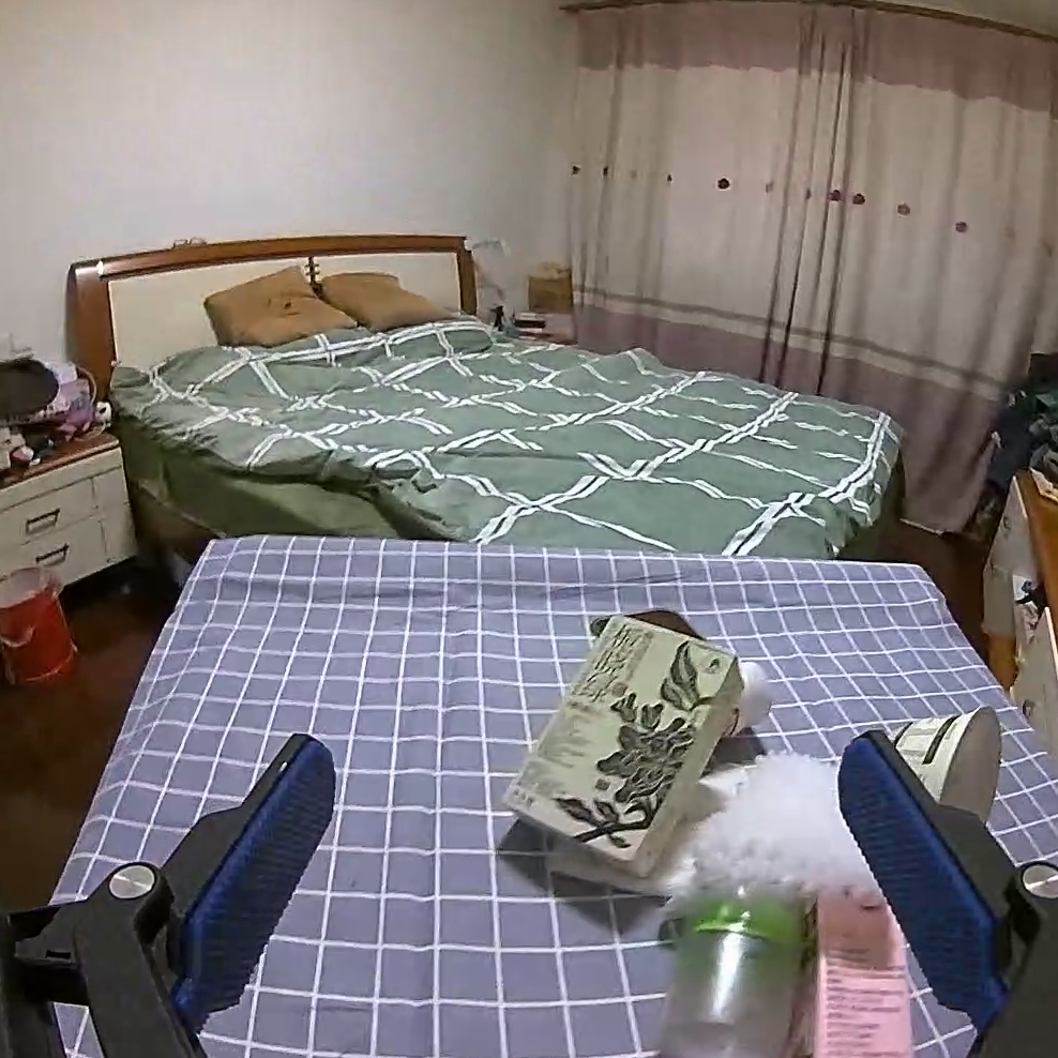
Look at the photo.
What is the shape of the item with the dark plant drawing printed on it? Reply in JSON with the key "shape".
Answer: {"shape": "rectangular box"}
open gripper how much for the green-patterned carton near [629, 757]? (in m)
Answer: about 0.079 metres
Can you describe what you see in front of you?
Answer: Between two blue-padded gripper jaws I see a table with a checked cloth holding a plant-printed box, a fluffy white item, a green-topped container, a pink box and a few other things, with a bed and long curtains behind it.
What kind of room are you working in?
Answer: I am working in a bedroom.
